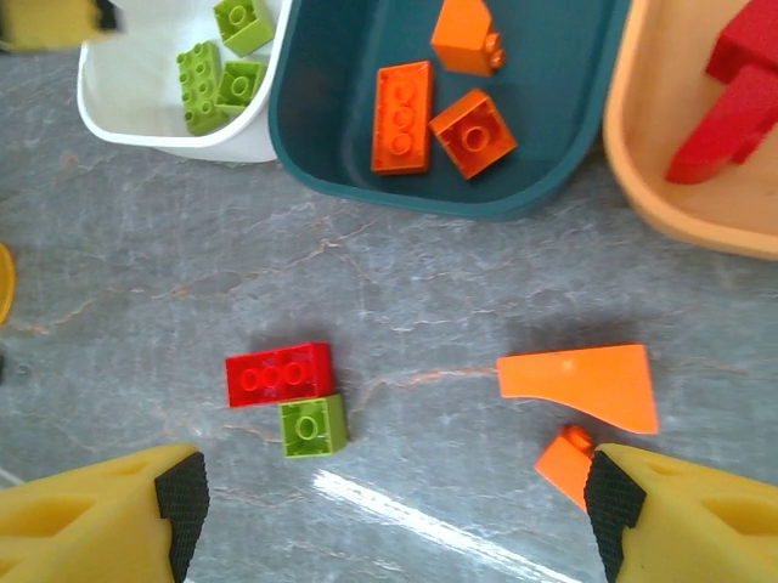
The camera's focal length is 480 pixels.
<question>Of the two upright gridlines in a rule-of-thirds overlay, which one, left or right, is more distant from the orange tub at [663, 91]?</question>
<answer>Left</answer>
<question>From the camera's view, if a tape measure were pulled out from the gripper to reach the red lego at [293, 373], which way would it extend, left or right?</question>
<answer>Left</answer>
